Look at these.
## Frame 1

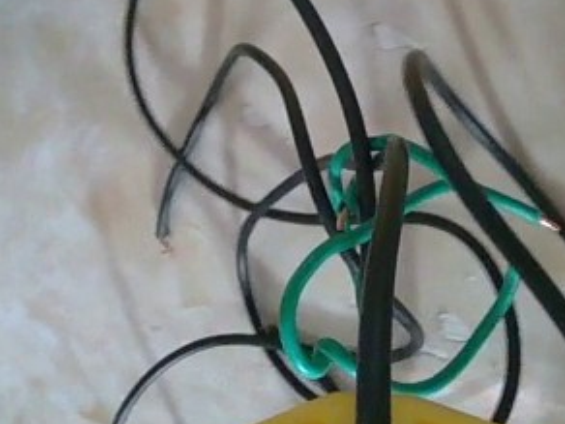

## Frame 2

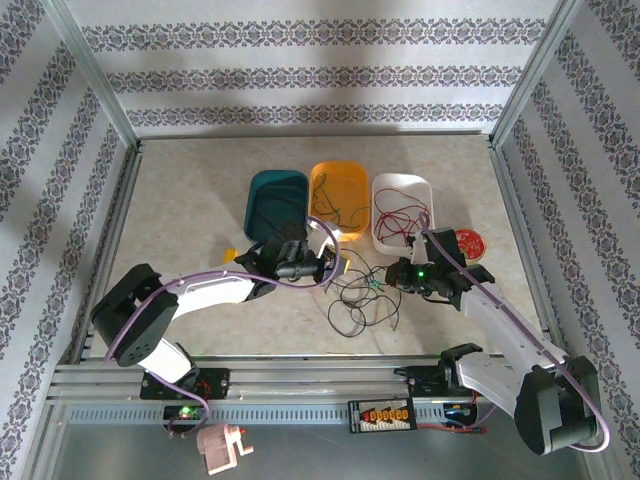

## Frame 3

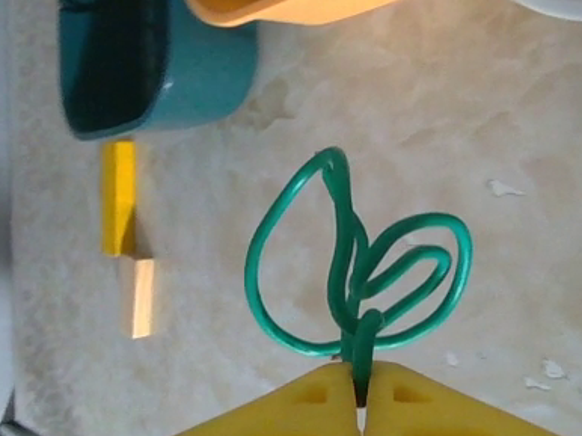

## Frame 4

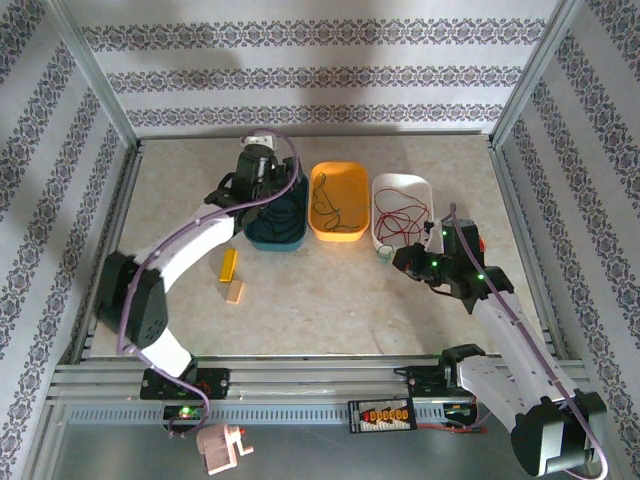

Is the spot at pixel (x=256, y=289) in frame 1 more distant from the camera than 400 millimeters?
no
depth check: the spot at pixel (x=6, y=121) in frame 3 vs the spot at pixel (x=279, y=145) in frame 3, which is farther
spot at pixel (x=6, y=121) in frame 3
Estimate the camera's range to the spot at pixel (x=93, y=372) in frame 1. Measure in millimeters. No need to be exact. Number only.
290
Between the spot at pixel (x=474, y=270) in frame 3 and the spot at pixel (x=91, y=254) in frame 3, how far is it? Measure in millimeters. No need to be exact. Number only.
405
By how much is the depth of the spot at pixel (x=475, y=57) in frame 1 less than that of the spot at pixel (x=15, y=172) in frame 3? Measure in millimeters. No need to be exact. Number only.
564
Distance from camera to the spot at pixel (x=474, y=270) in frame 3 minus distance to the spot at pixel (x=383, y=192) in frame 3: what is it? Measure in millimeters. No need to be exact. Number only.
-37
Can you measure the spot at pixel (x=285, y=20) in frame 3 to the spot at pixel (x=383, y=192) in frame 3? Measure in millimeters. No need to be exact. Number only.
93
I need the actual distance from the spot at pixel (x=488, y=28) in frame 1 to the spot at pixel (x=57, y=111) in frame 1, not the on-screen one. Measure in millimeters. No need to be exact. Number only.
175
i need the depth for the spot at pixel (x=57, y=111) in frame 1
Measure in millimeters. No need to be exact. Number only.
284
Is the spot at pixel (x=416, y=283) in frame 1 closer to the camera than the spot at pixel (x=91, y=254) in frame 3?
yes
